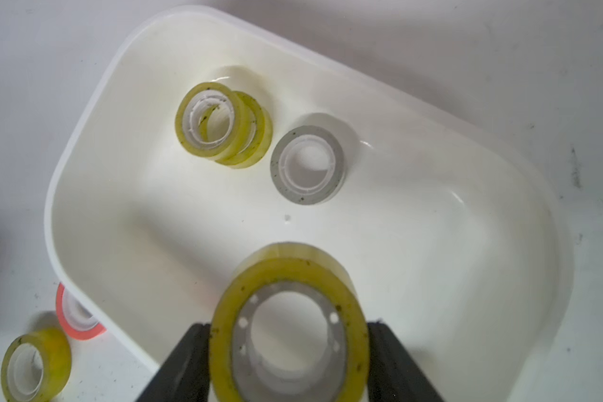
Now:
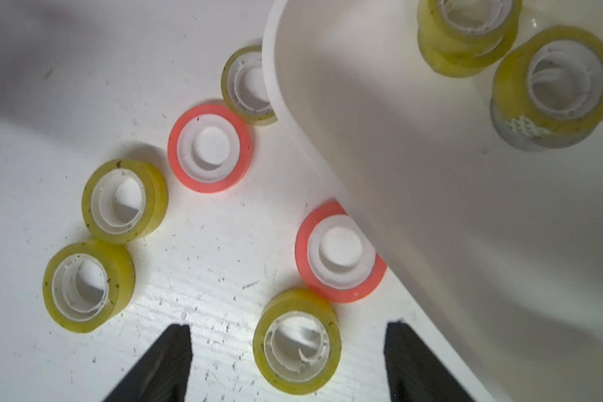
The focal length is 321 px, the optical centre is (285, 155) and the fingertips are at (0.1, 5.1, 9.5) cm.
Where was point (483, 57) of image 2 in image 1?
[247, 149]
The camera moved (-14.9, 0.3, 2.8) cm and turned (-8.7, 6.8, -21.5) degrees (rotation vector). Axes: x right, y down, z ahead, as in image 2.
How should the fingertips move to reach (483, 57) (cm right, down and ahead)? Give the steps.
Match in image 1: (247, 149)
Lens distortion: small
Without the rotation = (247, 149) rotated by (8.7, -6.8, 21.5) degrees = (222, 79)
Parallax in x = 222 − 483 = -261 px
Pixels from centre = 222 − 285 = -63 px
Depth = (focal length × move right − pixels from centre × move ahead) ÷ parallax = (321 × (-14.9) − (-63) × 2.8) ÷ (-261) = (-4782.9 − (-176.4)) ÷ (-261) = -4606.5 ÷ (-261) = 17.6 cm
Right of the camera ≈ 10.9 cm
Down from the camera ≈ -5.0 cm
Offset = (right, down, depth) − fingertips = (10.9, -5.0, 17.6) − (0.1, 5.1, 9.5) = (10.8, -10.1, 8.1) cm
If I closed now, would that point be between the fingertips? no
